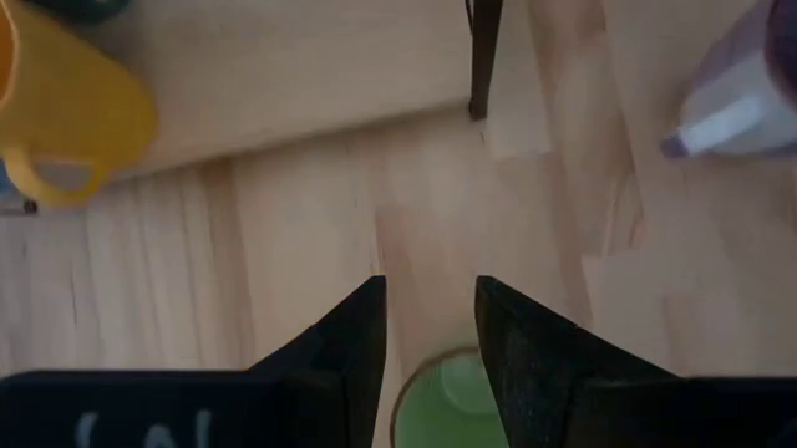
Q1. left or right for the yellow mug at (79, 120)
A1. left

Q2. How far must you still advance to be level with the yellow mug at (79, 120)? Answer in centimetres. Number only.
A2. 13.9

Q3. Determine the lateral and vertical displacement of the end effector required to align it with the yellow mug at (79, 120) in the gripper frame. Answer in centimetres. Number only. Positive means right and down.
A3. (-19.5, -3.6)

